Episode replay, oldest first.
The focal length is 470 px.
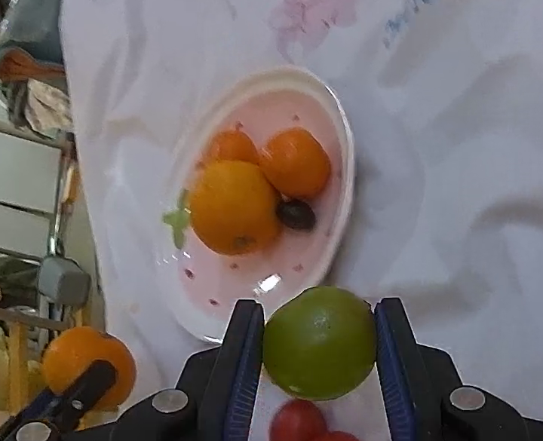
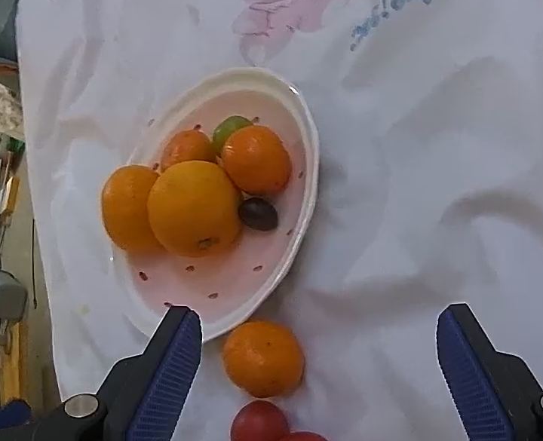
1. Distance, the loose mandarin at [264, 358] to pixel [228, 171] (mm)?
116 millimetres
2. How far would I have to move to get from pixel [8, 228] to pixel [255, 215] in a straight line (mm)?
2382 millimetres
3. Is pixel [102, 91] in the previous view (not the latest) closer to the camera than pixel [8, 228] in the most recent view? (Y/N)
Y
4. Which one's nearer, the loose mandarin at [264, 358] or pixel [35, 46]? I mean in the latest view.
the loose mandarin at [264, 358]
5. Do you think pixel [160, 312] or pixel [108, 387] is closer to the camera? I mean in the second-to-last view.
pixel [108, 387]
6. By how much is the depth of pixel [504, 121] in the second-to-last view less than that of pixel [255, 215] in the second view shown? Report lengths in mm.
95 millimetres
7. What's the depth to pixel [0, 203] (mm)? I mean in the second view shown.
2340 millimetres
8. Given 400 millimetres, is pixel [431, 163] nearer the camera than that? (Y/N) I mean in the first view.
Y
